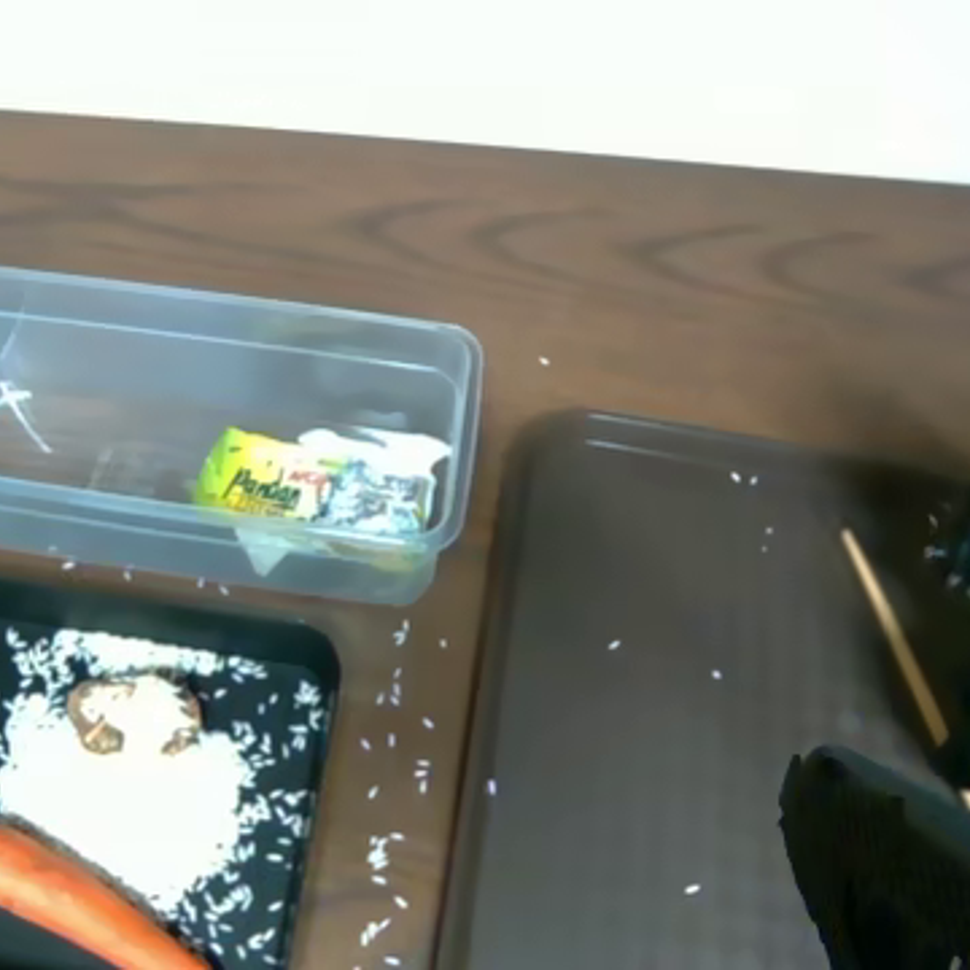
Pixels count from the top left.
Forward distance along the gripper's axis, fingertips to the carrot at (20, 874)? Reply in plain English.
Around 8.1 inches to go.
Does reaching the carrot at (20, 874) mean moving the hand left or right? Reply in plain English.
Left.
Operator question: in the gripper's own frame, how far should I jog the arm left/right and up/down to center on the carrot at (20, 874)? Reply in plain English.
Go 6.3 inches to the left and 10.2 inches down.
